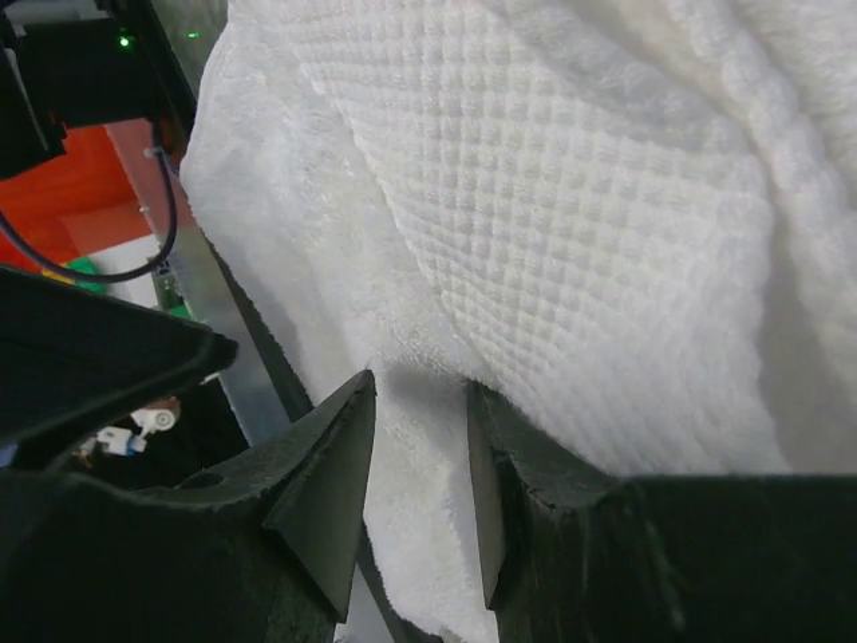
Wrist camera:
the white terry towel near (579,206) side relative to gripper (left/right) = right
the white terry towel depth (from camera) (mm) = 80
